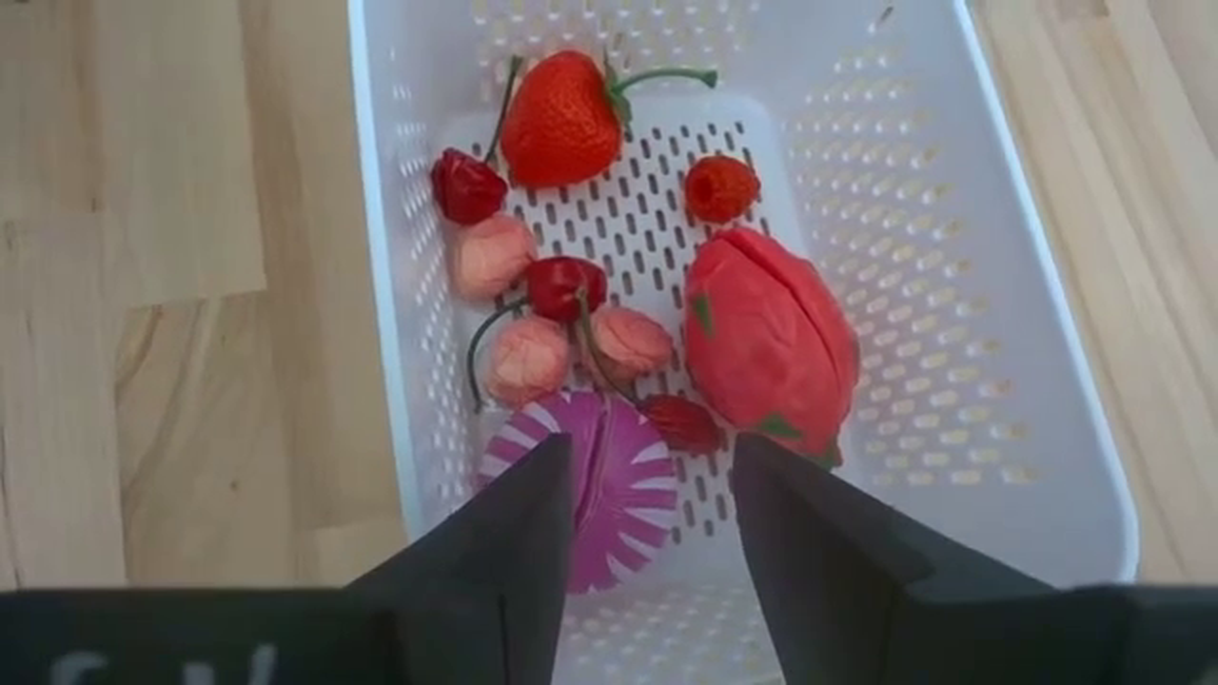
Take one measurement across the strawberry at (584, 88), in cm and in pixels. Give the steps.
Physical span ≈ 3.2 cm
Endpoints: (558, 53), (621, 136)
Apparent span = √((621 − 558)² + (136 − 53)²) = 104 px
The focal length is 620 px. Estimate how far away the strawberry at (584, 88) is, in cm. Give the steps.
Depth = focal length × physical span / apparent span = 620 × 3.2 / 104 = 19.1 cm
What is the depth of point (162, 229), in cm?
19.6
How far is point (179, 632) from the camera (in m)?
0.03
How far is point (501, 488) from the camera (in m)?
0.08
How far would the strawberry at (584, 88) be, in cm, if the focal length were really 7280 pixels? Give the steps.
Depth = focal length × physical span / apparent span = 7280 × 3.2 / 104 = 224.0 cm
